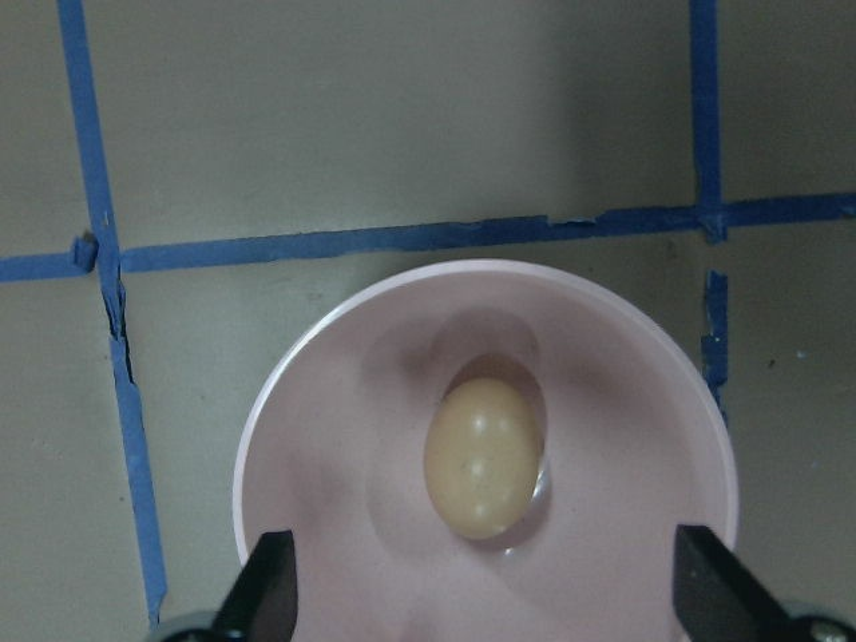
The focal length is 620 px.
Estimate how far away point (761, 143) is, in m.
0.232
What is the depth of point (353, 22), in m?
0.231
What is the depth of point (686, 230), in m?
0.238
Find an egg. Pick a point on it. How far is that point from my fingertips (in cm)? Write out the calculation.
Where the fingertips would meet: at (479, 545), depth ≈ 16.0 cm
Egg: at (486, 440), depth ≈ 21.6 cm
Ahead = object depth − fingertip depth = 21.6 − 16.0 = 5.6 cm
Right of the fingertips ≈ 0.6 cm
Down from the fingertips ≈ -1.6 cm
Total distance = √(ahead² + right² + down²) = √(5.6² + 0.6² + (-1.6)²) = 5.9 cm
